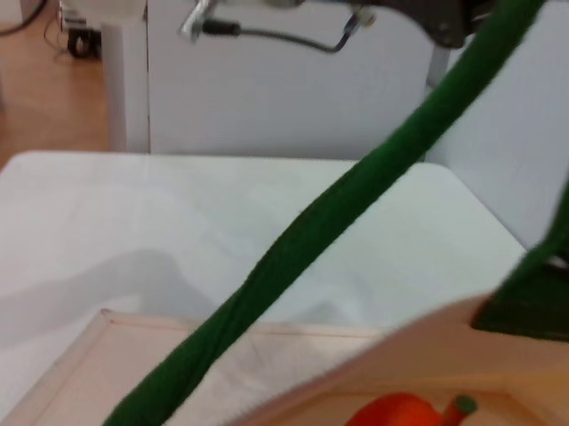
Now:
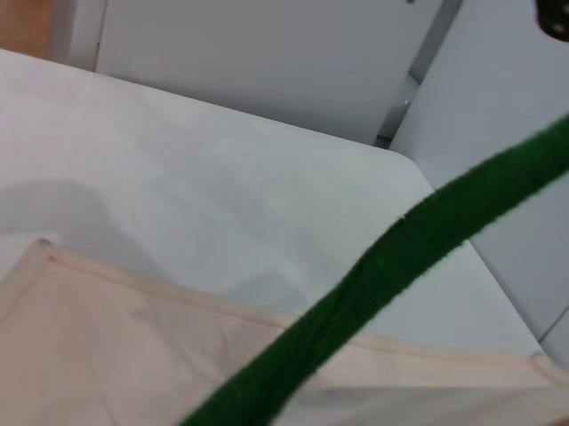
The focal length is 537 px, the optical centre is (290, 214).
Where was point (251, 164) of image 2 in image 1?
[292, 204]
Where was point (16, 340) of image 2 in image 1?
[120, 385]
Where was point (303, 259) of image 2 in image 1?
[347, 279]
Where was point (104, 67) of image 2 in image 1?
[156, 147]
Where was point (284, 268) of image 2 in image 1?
[331, 290]
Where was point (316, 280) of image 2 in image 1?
[361, 295]
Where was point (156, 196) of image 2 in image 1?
[213, 249]
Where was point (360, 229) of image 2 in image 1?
[398, 242]
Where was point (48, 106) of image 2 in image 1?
[116, 191]
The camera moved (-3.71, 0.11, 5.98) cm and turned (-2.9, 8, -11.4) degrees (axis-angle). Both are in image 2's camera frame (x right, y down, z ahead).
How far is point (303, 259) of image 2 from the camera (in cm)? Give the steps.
In image 1: (347, 279)
Lens distortion: small
Corrected for the turn = (347, 279) rotated by (2.9, -8, 11.4) degrees = (261, 254)
Shift in x = 261 - 303 = -42 px
Pixels from centre = 261 - 290 = -29 px
Depth = (focal length * move right - pixels from centre * move ahead) / shift = (537 * (-3.71) - (-29) * 5.98) / (-42) = (-1992.27 - (-173.42)) / (-42) = -1818.85 / (-42) = 43.3 cm
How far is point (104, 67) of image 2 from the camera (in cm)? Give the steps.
In image 1: (156, 147)
Lens distortion: small
Corrected for the turn = (156, 147) rotated by (2.9, -8, 11.4) degrees = (92, 81)
Shift in y = 81 - 67 = 14 px
Pixels from centre = 81 - 214 = -133 px
Depth = (focal length * move down - pixels from centre * move ahead) / shift = (537 * 0.11 - (-133) * 5.98) / 14 = (59.07 - (-795.34)) / 14 = 854.41 / 14 = 61.0 cm
